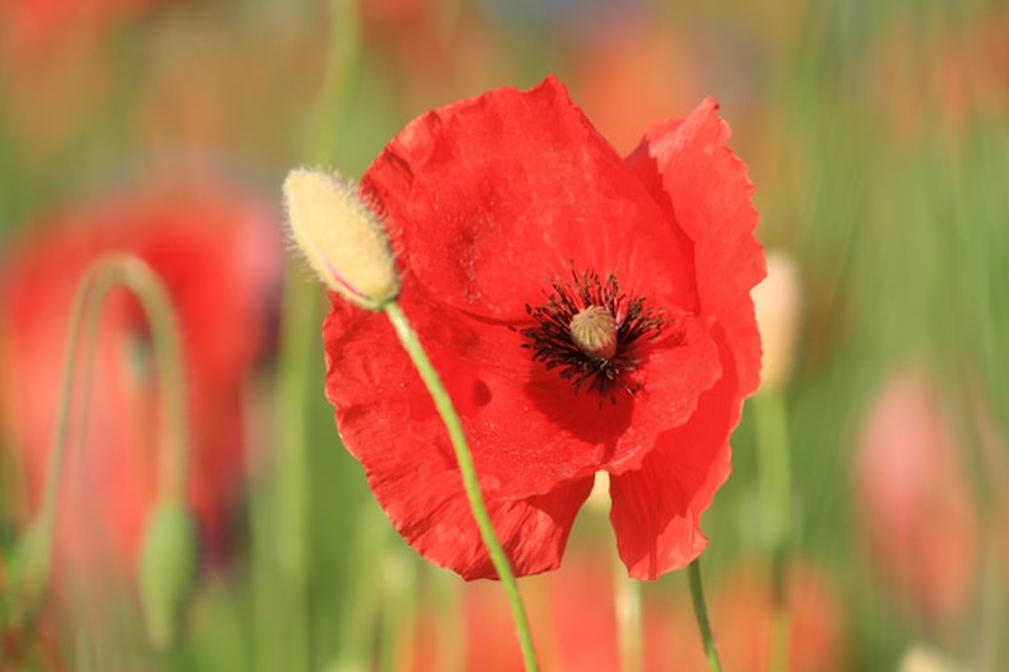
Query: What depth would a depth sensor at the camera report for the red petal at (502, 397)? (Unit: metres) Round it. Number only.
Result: 0.30
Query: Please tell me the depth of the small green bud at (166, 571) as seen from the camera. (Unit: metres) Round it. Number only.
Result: 0.35
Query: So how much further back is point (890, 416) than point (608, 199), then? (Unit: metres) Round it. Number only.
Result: 0.16
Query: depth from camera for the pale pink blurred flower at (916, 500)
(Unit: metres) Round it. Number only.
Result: 0.44
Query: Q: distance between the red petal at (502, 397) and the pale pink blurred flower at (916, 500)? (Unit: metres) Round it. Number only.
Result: 0.16
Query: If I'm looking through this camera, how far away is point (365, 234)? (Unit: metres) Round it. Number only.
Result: 0.26
